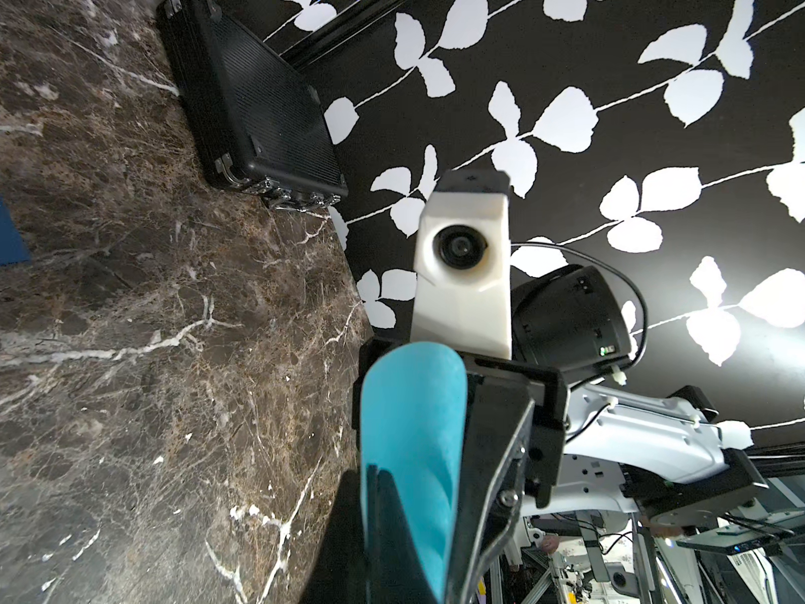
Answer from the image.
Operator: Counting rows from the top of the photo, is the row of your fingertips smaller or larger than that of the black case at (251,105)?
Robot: larger
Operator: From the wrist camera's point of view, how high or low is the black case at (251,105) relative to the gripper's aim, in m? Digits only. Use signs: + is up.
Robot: +0.093
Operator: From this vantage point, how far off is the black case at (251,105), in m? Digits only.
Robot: 0.406
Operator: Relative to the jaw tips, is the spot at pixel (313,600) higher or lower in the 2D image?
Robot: lower
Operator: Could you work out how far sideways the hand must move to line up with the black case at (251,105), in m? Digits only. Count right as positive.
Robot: -0.144
